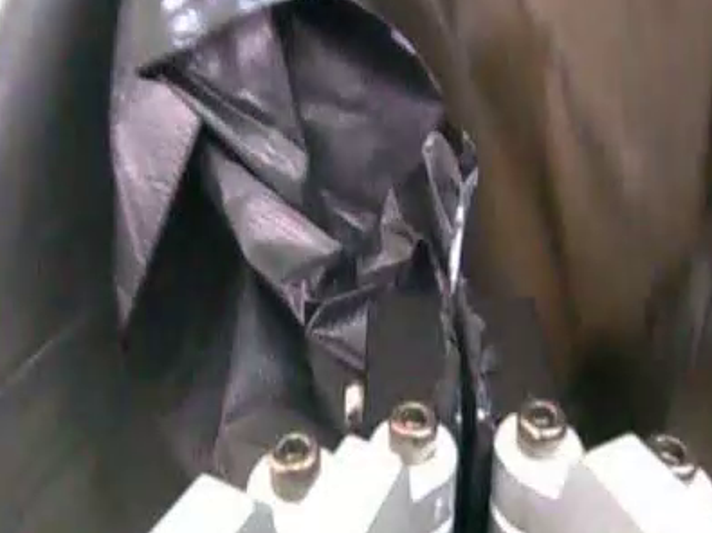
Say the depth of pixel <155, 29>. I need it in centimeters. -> 13.2 cm.
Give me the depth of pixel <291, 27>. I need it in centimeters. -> 14.0 cm.
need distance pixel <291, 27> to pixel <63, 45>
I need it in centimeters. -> 5.2 cm.
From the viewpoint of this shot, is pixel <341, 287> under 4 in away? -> No.
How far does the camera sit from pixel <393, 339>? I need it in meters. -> 0.109 m.
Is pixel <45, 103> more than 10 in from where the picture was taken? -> No.
